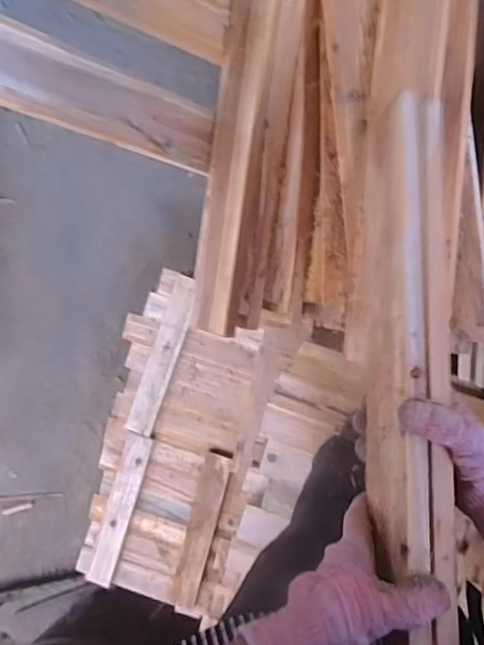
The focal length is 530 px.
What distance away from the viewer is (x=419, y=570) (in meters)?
0.386

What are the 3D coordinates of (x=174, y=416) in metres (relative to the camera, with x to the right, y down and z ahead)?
(-0.192, 0.289, 1.676)

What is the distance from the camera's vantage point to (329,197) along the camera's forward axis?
0.668 metres

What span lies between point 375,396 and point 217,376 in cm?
118.3

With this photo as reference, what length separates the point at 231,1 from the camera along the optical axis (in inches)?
27.46

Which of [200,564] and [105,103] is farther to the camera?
[200,564]

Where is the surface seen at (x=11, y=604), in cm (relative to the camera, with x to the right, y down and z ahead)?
(-90.3, 113.5, 231.9)

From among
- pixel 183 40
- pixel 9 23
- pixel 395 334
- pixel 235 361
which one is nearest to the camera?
pixel 395 334

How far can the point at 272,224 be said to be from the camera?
0.696m

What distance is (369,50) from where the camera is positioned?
63.0 cm

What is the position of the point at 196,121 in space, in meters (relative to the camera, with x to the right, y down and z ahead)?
(-0.054, -0.258, 0.694)

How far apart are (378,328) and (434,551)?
0.194m

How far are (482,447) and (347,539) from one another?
0.136m

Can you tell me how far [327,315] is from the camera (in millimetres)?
740

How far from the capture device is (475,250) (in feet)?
1.872

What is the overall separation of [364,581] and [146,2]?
0.639 meters

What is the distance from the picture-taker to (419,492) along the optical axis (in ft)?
1.309

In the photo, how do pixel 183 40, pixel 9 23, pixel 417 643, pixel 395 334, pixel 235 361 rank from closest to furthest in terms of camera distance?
pixel 417 643, pixel 395 334, pixel 9 23, pixel 183 40, pixel 235 361

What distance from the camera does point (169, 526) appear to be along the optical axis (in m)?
1.719

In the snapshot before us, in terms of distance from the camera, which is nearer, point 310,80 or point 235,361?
point 310,80

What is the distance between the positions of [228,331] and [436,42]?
418 mm

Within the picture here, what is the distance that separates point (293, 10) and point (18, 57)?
0.324 meters

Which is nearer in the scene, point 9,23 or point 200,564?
point 9,23
